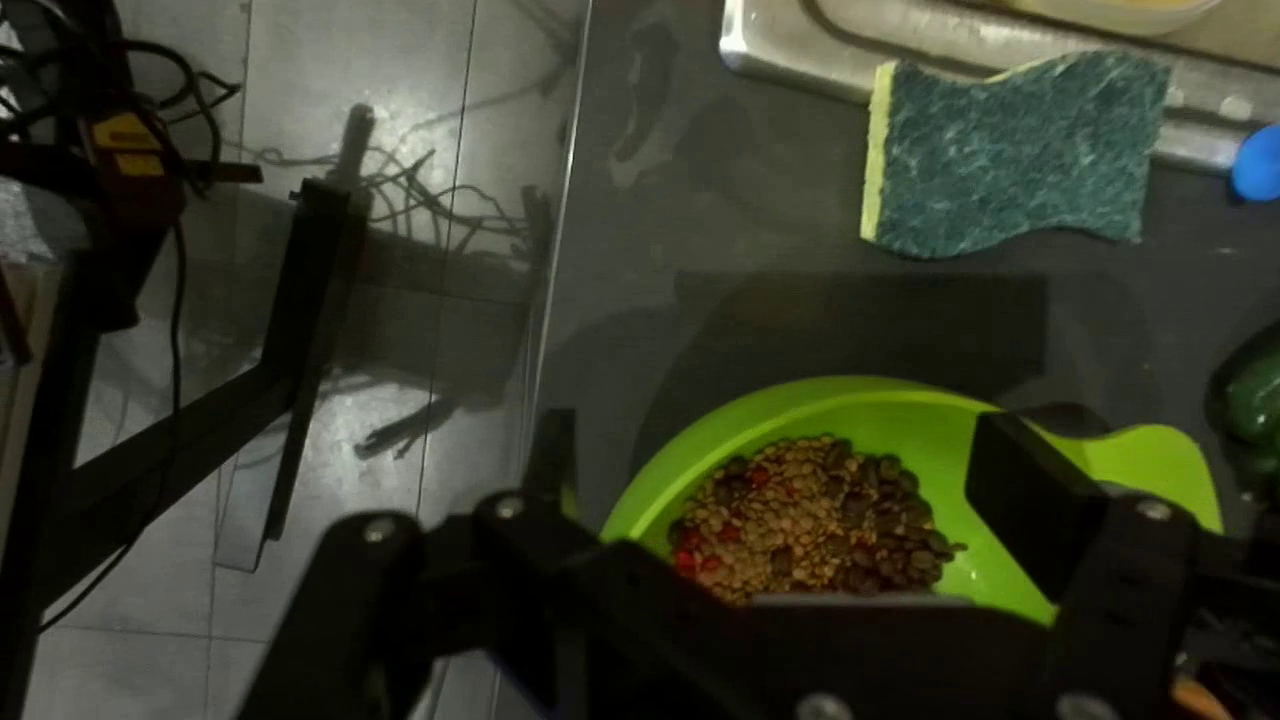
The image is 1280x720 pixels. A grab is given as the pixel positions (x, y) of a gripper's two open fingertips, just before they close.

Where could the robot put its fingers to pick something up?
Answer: [[994, 270], [1001, 38]]

